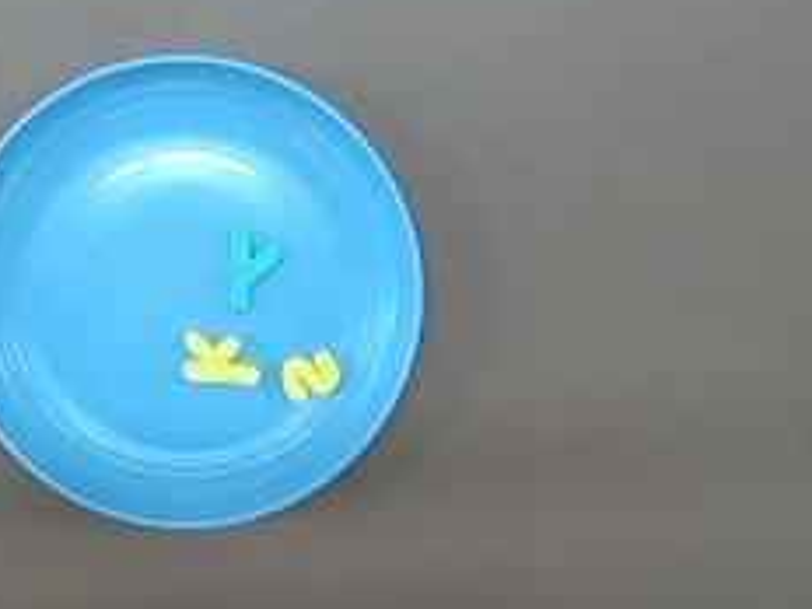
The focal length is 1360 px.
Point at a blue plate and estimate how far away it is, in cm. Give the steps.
Position in the image: (187, 281)
Endpoints: (185, 57), (185, 526)
Size in pixels = 526 - 57 = 469 px
Real size ~ 19.6 cm
Distance = focal length * real size / size in pixels = 1360 * 19.6 / 469 = 56.8 cm
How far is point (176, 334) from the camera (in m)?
0.583
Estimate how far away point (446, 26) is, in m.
0.570
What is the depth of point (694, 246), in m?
0.583
